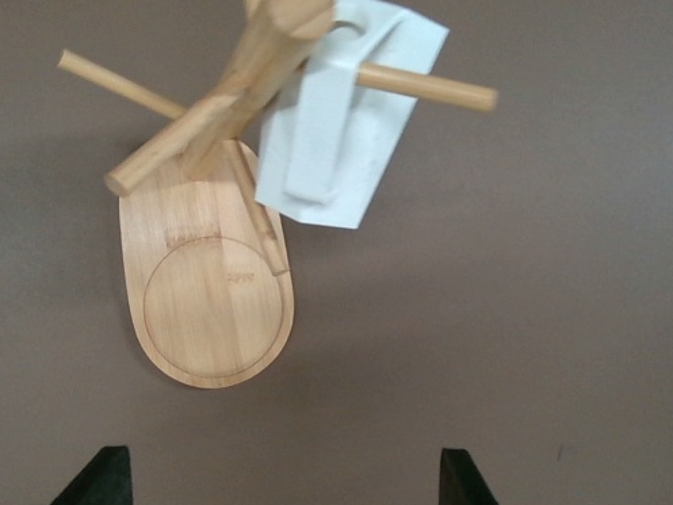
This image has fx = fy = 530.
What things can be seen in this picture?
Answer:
A wooden stand with pegs, a white angular object with a handle-like strip, and two dark gripper tips are in view.
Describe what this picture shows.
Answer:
Seen from above, a wooden peg stand with a rounded base sits on a plain brownish-grey surface, with a pale angular object hung on one peg and two dark gripper tips at the bottom edge.
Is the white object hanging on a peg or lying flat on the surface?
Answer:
It is hanging on one of the wooden pegs.
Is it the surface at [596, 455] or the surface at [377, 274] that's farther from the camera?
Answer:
surface at [596, 455]
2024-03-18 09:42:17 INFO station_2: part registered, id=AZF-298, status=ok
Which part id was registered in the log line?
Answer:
AZF-298
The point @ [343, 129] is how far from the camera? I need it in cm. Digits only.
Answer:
22.5
